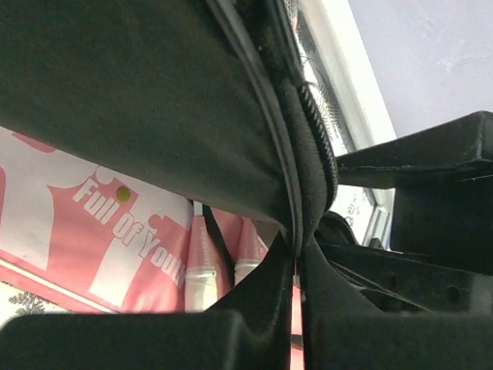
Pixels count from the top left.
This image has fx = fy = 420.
Query: Distance from the jaw tips to the black strap at (215, 231) along the approach axis?
[A] 12.0 centimetres [B] 7.2 centimetres
Result: A
Query: In this picture, the black strap at (215, 231) is left of the gripper or right?
[A] left [B] right
Result: A
